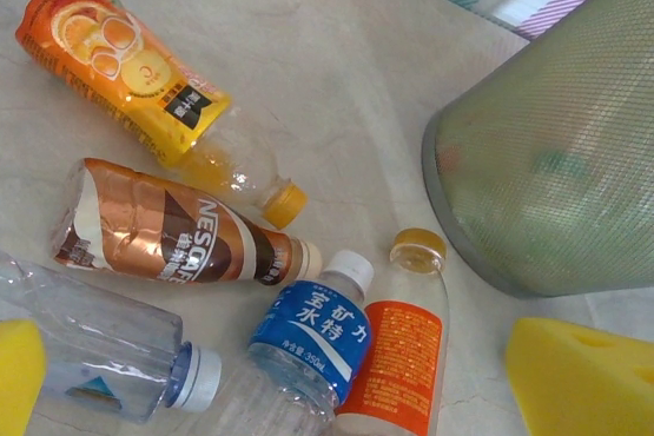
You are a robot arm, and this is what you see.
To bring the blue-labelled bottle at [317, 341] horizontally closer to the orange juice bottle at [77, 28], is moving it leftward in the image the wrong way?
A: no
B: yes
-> A
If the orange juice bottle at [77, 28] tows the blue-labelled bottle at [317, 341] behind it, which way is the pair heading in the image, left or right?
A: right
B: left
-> B
